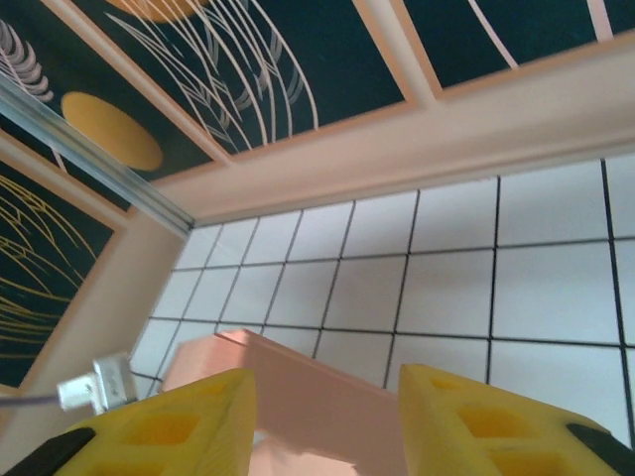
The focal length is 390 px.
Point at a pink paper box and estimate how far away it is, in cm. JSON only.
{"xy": [316, 409], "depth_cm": 18.7}
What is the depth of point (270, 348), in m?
0.184
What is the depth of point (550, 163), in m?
0.431
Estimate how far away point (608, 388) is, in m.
0.299
